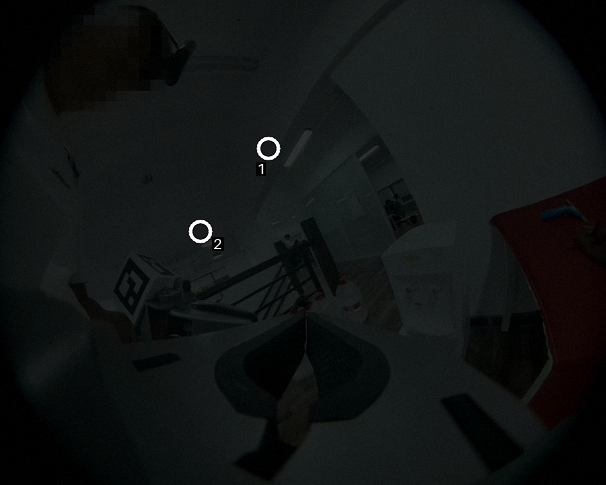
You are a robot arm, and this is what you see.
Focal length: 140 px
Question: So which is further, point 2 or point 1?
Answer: Point 2

